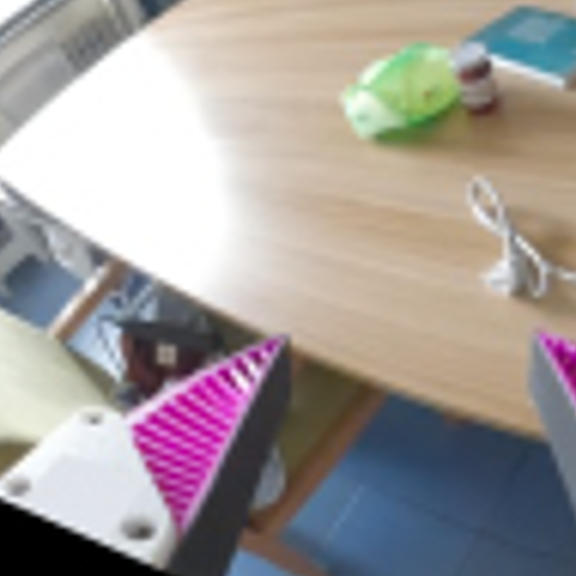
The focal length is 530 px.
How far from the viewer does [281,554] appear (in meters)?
0.914

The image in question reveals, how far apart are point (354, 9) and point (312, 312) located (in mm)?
917

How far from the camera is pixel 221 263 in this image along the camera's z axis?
73.2 centimetres

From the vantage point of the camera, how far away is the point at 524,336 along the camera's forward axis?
1.501 feet

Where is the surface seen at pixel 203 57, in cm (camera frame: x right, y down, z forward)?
(-25.7, -62.3, 137.5)

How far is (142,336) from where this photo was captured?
0.951 metres

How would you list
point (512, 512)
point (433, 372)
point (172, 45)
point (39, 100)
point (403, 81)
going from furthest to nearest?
point (39, 100) > point (172, 45) > point (512, 512) > point (403, 81) > point (433, 372)

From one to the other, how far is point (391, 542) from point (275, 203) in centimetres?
86.7

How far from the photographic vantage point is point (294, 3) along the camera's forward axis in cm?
139.4

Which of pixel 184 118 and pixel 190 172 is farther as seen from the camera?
pixel 184 118

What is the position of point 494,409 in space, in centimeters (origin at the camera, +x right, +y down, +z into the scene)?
(17.1, 11.4, 43.2)

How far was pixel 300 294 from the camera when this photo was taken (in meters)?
0.629

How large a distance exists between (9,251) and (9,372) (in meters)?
2.267

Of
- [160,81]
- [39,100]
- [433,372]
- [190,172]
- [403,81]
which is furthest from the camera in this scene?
[39,100]

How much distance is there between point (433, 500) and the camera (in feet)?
3.842

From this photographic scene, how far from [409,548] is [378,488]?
188mm

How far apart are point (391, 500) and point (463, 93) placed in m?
0.971

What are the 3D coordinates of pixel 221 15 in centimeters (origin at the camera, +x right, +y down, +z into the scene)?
(-25.9, -90.4, 163.5)

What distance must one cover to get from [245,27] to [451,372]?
129.7 cm

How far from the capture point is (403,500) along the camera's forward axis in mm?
1204

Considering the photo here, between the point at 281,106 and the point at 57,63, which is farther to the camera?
the point at 57,63

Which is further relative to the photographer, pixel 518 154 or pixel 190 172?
pixel 190 172

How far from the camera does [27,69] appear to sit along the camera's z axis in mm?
2139
